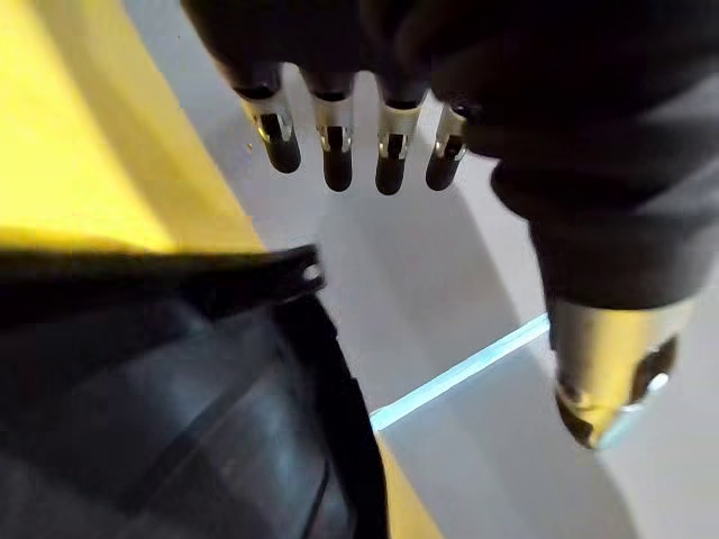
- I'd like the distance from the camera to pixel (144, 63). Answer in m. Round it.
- 0.30 m.
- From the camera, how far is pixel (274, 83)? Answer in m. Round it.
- 0.15 m.
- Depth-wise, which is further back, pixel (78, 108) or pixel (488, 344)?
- Pixel (488, 344).
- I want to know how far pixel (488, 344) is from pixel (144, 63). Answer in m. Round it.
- 0.58 m.
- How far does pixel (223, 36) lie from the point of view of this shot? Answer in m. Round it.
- 0.11 m.
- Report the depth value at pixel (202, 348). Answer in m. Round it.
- 0.10 m.
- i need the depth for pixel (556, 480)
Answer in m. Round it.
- 0.63 m.
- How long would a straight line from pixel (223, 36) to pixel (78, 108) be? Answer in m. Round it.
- 0.10 m.
